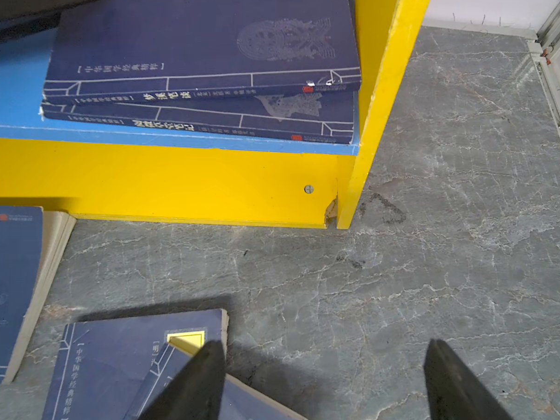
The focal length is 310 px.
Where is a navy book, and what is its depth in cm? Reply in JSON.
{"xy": [108, 351], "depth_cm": 25.2}
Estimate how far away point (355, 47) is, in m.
0.195
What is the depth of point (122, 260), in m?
0.295
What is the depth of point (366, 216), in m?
0.332
